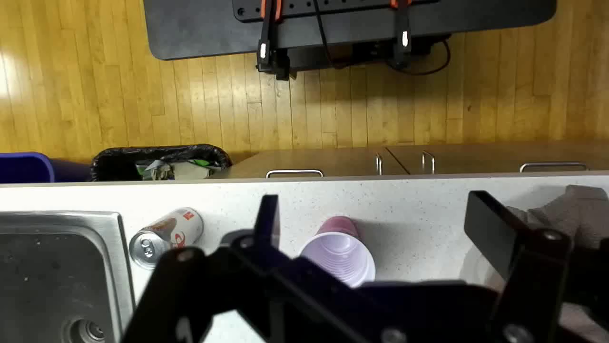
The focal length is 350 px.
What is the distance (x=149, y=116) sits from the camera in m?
1.436

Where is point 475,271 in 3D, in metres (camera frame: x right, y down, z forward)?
(0.199, 0.124, 0.414)

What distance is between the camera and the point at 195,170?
3.112ft

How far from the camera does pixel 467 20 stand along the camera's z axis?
502 millimetres

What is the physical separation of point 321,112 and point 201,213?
88.0 centimetres

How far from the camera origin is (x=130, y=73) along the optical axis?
141.6cm

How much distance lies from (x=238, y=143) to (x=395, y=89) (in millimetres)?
646

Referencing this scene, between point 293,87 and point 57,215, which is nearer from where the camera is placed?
point 57,215

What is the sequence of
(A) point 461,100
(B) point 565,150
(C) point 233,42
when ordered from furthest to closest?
(A) point 461,100 > (B) point 565,150 > (C) point 233,42

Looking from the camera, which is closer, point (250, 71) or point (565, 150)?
point (565, 150)

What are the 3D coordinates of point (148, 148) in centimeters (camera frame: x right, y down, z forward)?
(-44.7, -5.2, 97.4)

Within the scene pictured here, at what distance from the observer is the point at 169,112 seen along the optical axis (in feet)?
4.664

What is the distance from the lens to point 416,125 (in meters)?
1.296

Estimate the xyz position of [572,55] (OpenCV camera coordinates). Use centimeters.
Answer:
(90.2, -38.3, 118.4)

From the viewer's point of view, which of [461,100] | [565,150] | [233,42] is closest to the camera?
[233,42]

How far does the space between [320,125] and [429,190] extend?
892 millimetres

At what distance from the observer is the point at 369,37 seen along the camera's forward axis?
0.523m

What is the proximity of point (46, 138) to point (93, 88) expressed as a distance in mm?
326

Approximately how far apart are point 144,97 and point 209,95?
0.279m

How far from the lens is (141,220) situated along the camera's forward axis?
548mm

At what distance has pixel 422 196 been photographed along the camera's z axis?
488mm

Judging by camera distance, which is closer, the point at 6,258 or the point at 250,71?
the point at 6,258

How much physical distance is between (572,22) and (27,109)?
7.027ft
